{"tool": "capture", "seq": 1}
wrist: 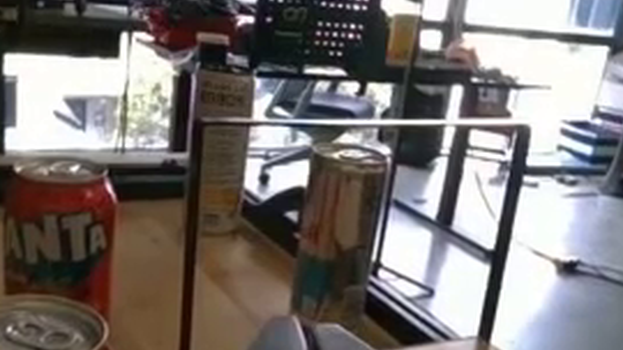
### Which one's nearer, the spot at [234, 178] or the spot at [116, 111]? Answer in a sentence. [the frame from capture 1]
Of the spot at [234, 178] and the spot at [116, 111], the shallower in depth is the spot at [234, 178].

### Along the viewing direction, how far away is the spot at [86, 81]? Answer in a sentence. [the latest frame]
The camera is separated from the spot at [86, 81] by 3.07 m.

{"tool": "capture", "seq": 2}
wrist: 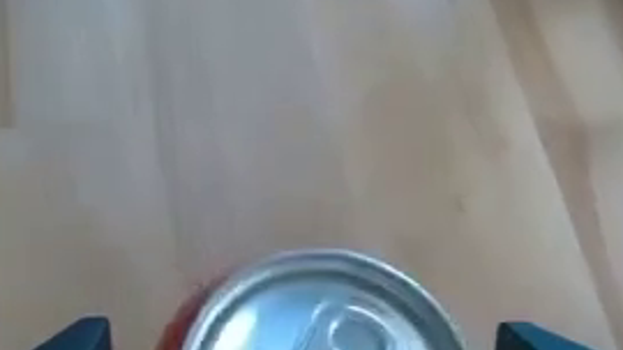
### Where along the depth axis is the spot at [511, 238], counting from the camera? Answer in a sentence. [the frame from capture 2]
The spot at [511, 238] lies at roughly 0.30 m from the camera.

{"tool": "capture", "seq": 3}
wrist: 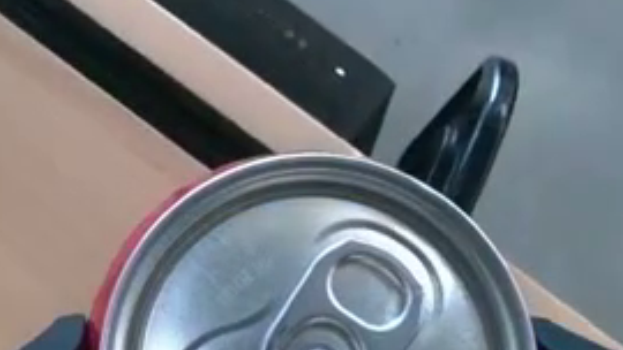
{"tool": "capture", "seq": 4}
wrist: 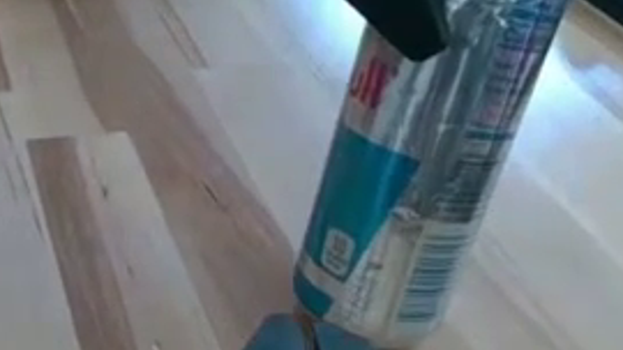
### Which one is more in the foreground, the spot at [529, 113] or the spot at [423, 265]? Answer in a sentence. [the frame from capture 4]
Of the spot at [529, 113] and the spot at [423, 265], the camera is closer to the spot at [423, 265].

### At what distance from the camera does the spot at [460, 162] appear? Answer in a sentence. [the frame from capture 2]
From where the picture was taken, the spot at [460, 162] is about 0.31 m away.

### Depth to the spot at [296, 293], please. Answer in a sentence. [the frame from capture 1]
Judging by eye, the spot at [296, 293] is 0.53 m from the camera.

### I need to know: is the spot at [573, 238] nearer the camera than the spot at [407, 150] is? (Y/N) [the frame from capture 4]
N.

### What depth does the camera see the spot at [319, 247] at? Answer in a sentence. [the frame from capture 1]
The spot at [319, 247] appears at a camera distance of 0.51 m.

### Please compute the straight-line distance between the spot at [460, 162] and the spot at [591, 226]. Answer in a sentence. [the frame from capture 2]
The spot at [460, 162] and the spot at [591, 226] sit about 0.06 m from each other.

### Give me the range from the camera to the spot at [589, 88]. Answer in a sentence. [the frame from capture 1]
The picture puts the spot at [589, 88] at a depth of 4.93 m.

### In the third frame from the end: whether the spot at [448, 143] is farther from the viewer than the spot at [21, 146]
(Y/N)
Y.

